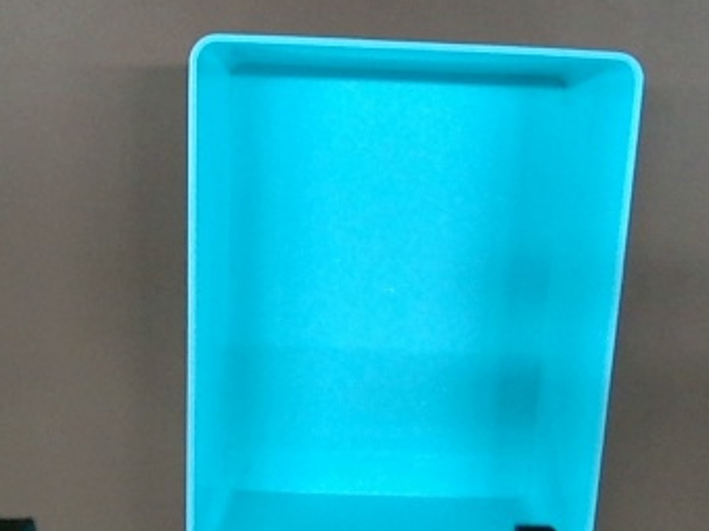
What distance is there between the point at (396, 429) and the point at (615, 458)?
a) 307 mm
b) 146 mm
b)
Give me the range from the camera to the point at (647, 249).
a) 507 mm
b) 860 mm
a)
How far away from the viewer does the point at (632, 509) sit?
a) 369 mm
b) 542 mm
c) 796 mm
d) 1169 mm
b)
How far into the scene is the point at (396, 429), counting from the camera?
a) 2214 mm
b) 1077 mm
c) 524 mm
c)
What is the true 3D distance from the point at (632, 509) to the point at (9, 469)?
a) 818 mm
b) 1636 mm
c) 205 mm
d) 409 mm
d)
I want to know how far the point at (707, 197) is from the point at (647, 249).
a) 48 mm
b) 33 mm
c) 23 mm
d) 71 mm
a)
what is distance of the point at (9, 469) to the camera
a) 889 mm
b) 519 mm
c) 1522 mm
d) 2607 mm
b)
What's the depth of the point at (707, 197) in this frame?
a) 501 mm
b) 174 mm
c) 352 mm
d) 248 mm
a)
